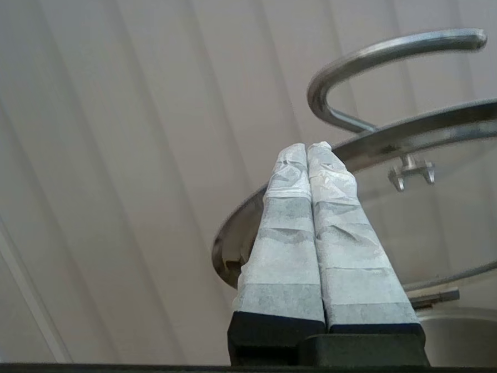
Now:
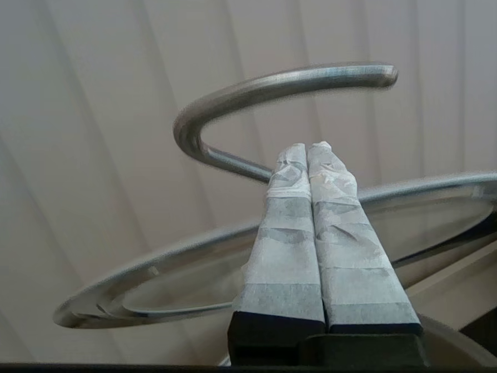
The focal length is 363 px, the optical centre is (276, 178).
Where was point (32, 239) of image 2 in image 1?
[180, 221]
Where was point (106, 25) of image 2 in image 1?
[245, 51]
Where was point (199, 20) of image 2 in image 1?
[315, 42]
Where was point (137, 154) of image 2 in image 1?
[262, 154]
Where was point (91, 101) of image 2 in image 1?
[231, 110]
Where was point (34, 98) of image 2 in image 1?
[191, 108]
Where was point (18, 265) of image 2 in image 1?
[168, 243]
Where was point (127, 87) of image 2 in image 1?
[257, 98]
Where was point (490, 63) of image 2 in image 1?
out of view
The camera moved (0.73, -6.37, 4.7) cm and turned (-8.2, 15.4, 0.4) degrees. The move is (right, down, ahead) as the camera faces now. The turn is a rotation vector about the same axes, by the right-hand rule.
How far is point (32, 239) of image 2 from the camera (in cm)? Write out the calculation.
Same point in image 1: (180, 221)
Lens distortion: small
Without the rotation = (180, 221) rotated by (8.2, -15.4, -0.4) degrees = (66, 172)
Parallax in y = 172 - 239 = -67 px
Pixels from centre = 172 - 178 = -6 px
Depth = (focal length * move down - pixels from centre * move ahead) / parallax = (363 * (-6.37) - (-6) * 4.7) / (-67) = (-2312.31 - (-28.2)) / (-67) = -2284.11 / (-67) = 34.1 cm
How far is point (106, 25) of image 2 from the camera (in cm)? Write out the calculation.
Same point in image 1: (245, 51)
Lens distortion: small
Without the rotation = (245, 51) rotated by (8.2, -15.4, -0.4) degrees = (135, -21)
Parallax in y = -21 - 25 = -46 px
Pixels from centre = -21 - 178 = -199 px
Depth = (focal length * move down - pixels from centre * move ahead) / parallax = (363 * (-6.37) - (-199) * 4.7) / (-46) = (-2312.31 - (-935.3)) / (-46) = -1377.01 / (-46) = 29.9 cm
